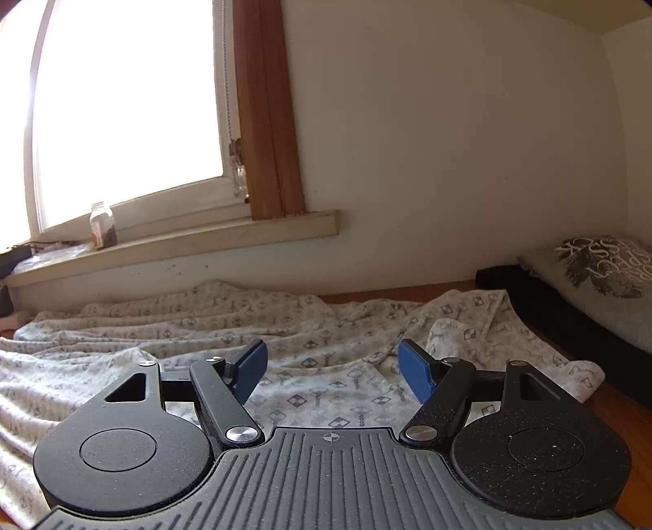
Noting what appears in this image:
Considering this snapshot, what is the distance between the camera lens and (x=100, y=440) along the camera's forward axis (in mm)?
43

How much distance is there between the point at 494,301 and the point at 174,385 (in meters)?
0.284

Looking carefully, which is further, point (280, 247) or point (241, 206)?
point (241, 206)

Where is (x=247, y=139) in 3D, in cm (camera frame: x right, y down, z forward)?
(-11.0, -17.2, 35.8)

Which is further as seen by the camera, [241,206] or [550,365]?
[241,206]

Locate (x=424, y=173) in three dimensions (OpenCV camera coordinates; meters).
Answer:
(0.118, -0.129, 0.367)

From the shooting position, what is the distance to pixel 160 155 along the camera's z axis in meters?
0.496

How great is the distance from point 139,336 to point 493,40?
0.632 metres

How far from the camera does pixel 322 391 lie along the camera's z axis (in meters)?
0.205

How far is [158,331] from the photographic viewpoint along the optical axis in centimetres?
31.6

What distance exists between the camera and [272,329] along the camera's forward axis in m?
0.307

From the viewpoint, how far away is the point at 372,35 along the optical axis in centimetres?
31.4

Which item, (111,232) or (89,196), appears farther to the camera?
(89,196)

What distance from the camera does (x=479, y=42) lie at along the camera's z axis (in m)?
0.308

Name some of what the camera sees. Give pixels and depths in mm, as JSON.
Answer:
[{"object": "grey printed cushion", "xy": [591, 285], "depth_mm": 244}]

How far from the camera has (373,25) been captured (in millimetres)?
309

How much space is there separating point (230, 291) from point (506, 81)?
493 mm

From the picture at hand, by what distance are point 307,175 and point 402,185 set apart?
0.120 m
